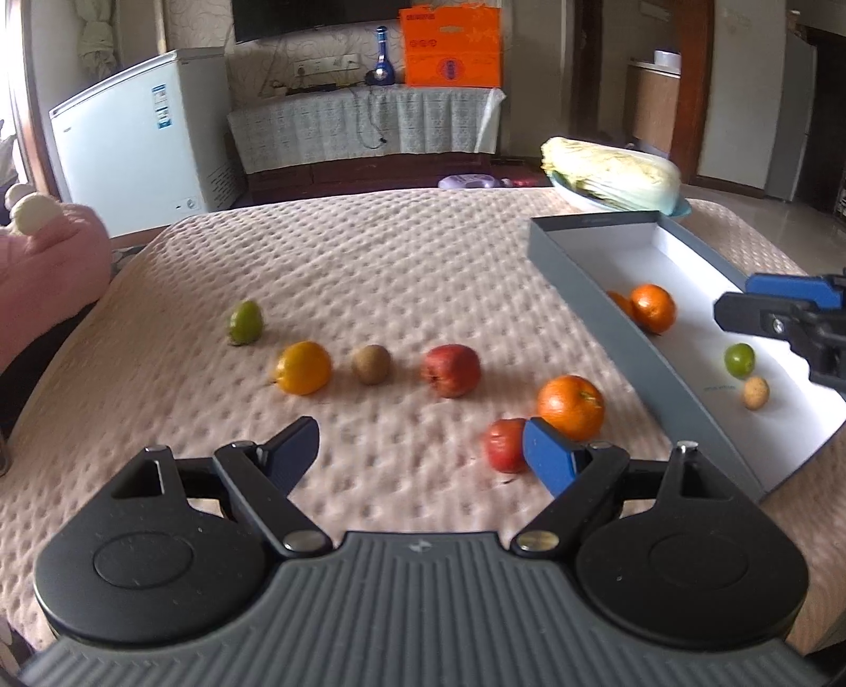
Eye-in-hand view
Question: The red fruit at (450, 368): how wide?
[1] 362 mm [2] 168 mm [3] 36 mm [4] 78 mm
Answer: [3] 36 mm

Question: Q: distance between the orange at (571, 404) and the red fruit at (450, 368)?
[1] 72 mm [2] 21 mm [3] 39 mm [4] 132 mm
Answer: [1] 72 mm

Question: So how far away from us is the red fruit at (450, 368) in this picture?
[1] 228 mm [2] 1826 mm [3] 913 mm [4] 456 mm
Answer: [1] 228 mm

